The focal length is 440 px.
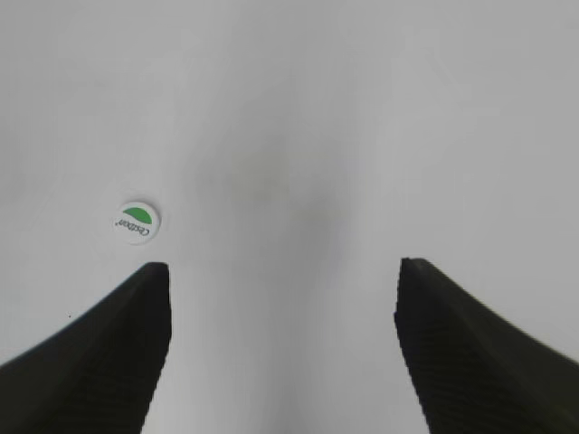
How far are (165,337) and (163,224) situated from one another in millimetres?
216

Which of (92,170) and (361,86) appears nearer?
(92,170)

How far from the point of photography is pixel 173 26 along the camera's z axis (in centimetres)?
33.8

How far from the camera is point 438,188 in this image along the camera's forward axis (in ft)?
1.198

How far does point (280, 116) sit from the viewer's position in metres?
0.346

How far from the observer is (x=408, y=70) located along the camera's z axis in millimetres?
373

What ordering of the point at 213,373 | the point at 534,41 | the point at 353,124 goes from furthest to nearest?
the point at 534,41
the point at 353,124
the point at 213,373

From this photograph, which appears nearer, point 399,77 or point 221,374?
point 221,374

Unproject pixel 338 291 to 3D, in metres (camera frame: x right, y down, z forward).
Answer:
(0.036, 0.069, 0.339)

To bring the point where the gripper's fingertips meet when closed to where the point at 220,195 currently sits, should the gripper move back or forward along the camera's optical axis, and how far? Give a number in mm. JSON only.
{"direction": "forward", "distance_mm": 209}

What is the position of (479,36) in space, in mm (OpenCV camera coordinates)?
(164, -143, 391)

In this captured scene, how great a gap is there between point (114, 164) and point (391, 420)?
278 millimetres

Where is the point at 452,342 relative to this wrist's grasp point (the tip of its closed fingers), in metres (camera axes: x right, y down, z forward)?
(0.033, 0.003, -0.033)

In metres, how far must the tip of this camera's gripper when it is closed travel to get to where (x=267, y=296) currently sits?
0.212

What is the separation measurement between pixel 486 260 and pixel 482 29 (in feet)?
0.661

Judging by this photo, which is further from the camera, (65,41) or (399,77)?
(399,77)

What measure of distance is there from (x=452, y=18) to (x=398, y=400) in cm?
31.9

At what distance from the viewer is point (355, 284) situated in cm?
34.2

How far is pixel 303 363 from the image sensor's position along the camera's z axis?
327 mm

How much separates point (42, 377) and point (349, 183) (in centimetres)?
29.7

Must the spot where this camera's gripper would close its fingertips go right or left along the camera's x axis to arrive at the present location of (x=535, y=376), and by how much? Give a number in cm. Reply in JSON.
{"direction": "right", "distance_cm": 3.8}

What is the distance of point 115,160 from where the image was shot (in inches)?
12.53

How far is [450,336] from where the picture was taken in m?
0.090

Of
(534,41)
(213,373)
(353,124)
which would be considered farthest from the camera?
(534,41)

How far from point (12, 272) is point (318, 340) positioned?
21.6 centimetres

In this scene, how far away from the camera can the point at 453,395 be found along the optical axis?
0.292ft

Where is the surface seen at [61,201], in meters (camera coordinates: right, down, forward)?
(-0.159, 0.000, 0.308)
